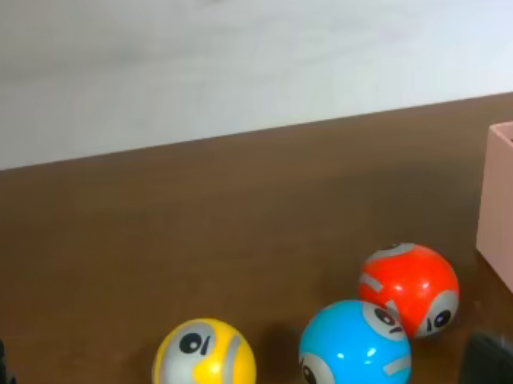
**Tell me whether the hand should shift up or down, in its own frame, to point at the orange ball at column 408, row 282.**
down

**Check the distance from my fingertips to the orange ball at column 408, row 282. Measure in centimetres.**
20.3 centimeters

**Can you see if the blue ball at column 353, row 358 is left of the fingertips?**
nope

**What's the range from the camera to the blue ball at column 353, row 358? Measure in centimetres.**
23.3 centimeters

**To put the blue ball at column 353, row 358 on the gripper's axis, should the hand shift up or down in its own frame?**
down

